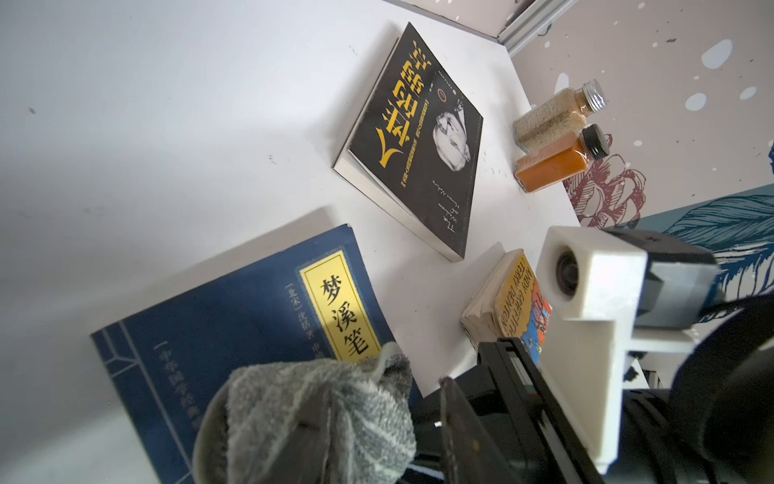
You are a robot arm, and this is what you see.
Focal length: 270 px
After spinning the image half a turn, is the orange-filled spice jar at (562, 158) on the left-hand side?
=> yes
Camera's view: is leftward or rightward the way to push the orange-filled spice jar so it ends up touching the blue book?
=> leftward
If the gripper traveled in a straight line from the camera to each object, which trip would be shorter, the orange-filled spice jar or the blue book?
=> the blue book
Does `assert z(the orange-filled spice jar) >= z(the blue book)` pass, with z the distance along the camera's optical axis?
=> yes
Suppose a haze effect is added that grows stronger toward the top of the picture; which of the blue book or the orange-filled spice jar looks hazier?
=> the orange-filled spice jar
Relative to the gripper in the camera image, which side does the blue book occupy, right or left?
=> left
